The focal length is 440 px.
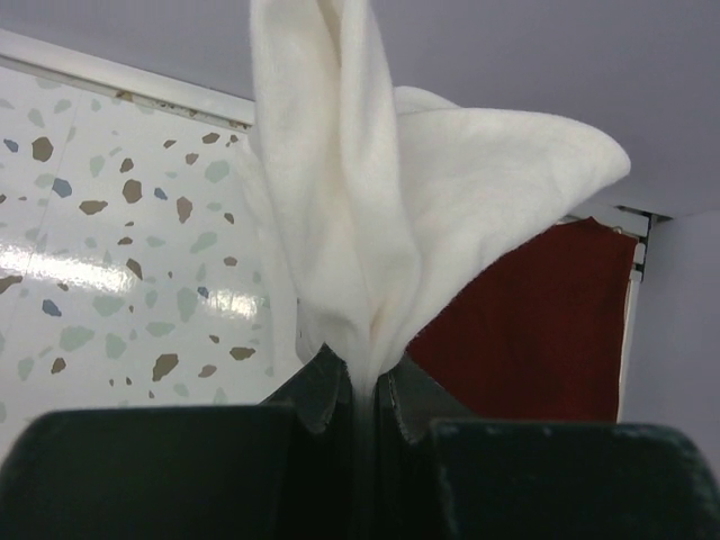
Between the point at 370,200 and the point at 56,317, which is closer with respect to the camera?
the point at 370,200

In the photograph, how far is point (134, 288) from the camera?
0.340 metres

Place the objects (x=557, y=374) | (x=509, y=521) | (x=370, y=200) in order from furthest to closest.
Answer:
(x=557, y=374) > (x=370, y=200) > (x=509, y=521)

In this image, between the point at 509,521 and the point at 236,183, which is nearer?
the point at 509,521

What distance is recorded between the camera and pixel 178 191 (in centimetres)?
35.2

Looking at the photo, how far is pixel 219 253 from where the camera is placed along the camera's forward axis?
35.5 centimetres

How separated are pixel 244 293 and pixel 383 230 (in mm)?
271

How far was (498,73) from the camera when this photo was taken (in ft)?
0.905

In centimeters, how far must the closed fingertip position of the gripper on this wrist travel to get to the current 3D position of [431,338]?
22.8

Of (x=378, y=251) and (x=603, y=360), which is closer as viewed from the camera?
(x=378, y=251)

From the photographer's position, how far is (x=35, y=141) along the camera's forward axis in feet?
1.088

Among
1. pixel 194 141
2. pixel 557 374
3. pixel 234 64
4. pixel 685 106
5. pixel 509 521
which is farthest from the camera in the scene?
pixel 557 374

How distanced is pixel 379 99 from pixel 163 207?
29.0 cm

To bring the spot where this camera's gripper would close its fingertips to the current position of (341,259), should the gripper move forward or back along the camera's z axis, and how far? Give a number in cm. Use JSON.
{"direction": "back", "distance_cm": 4.0}

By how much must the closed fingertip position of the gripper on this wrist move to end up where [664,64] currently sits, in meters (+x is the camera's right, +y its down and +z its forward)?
(0.164, -0.135, 0.091)

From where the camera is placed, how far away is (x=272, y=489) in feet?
0.105

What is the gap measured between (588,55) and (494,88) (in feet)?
0.201

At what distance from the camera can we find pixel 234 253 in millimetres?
358

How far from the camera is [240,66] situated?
0.323 m

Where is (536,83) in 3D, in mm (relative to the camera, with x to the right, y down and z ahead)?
(106, -122, 278)

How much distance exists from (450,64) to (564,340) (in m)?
0.259

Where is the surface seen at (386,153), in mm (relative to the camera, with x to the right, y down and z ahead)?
(4, -30, 108)

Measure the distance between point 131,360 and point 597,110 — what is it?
38.1 centimetres

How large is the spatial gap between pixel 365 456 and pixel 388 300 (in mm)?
37

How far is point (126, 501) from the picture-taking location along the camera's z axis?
0.030 meters

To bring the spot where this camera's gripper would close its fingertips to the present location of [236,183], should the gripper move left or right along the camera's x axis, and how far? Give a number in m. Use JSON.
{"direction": "left", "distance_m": 0.107}

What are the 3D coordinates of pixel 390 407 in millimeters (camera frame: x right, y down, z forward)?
(4, 23, 78)
